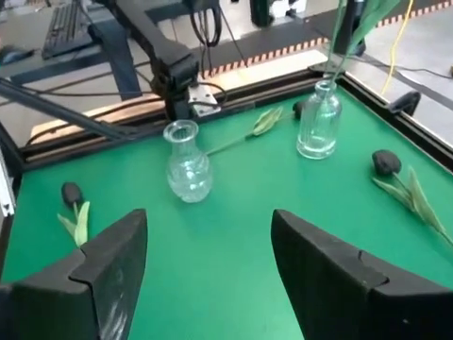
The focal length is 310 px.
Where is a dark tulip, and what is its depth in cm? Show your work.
Position in the image: (387, 161)
Edge pixels: (386, 150), (386, 176)
Apparent span = 176 - 150 = 26 px
Physical span ≈ 4.1 cm
Distance from the camera = focal length × physical span / apparent span = 310 × 4.1 / 26 = 48.9 cm
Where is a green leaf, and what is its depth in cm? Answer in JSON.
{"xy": [397, 193], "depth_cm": 45.1}
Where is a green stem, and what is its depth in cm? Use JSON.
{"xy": [449, 240], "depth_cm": 39.2}
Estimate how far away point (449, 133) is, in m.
1.682
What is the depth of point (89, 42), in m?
0.906
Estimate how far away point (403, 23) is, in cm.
256.7
